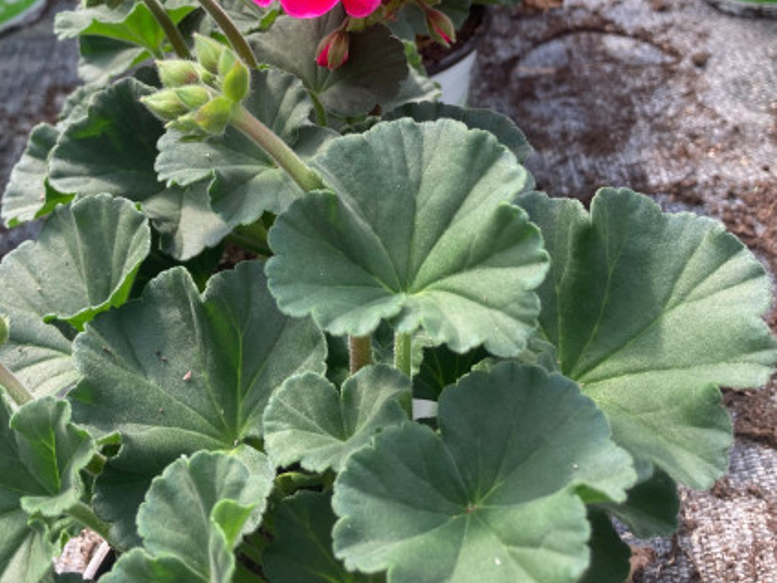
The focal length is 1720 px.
Operator: For this photo, is the spot at pixel (33, 171) or the spot at pixel (371, 457) closer to the camera? Answer in a sentence.
Robot: The spot at pixel (371, 457) is closer to the camera.
Operator: The thick green stem at (277, 151) — depth? Answer in a sentence.
Robot: The camera is 20.1 inches from the thick green stem at (277, 151).
Operator: Estimate how far from the lens the green geranium leaf at (186, 373) is. Tell me briefly.
Robot: About 20.8 inches from the camera.
Operator: Taking 53 inches as the threshold, is the spot at pixel (72, 145) beyond it from the camera?
Robot: Nope
Operator: I'd like to know the distance between the green geranium leaf at (186, 373) and the thick green stem at (277, 151). Answer in a sentence.
Robot: It's about 3.0 inches.
Operator: Tell me the distance from the viewpoint to the spot at pixel (41, 285). Tell me briefly.
Robot: Depth: 22.6 inches.
